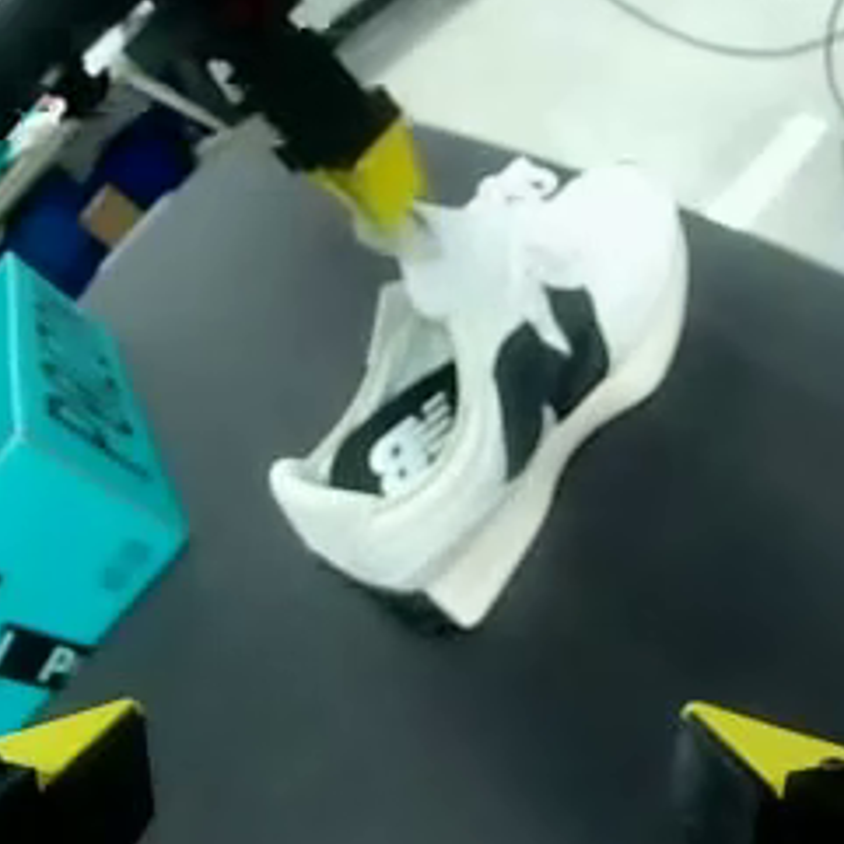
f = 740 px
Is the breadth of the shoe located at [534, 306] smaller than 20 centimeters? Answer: Yep
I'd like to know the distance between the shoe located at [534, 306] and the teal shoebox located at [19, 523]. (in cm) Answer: 35.1 centimeters
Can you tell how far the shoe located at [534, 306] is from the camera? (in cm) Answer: 34.8 centimeters
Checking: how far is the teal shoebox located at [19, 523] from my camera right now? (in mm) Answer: 437 millimeters
